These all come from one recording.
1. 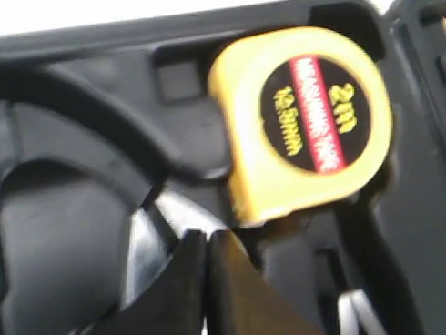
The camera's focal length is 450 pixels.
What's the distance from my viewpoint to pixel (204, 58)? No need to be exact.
14 cm
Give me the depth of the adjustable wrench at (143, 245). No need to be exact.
11 cm
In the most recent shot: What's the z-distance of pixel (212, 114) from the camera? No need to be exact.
13 cm
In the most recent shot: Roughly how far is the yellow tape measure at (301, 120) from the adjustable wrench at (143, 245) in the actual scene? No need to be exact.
6 cm
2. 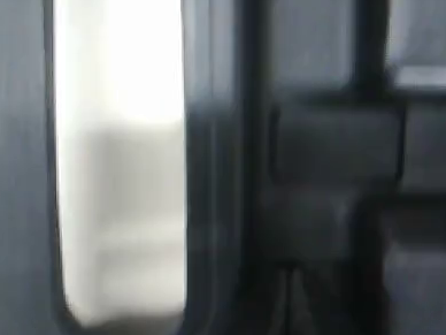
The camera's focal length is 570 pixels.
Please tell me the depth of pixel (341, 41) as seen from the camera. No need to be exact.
11 cm
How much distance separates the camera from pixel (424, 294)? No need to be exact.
11 cm
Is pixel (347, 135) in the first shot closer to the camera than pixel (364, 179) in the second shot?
no
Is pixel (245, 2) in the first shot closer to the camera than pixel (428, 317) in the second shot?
no
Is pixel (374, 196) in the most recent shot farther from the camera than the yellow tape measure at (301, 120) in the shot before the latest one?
no
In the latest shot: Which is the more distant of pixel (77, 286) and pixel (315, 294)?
pixel (77, 286)
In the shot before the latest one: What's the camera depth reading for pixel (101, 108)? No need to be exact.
12 cm
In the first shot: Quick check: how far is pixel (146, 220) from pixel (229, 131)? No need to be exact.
4 cm
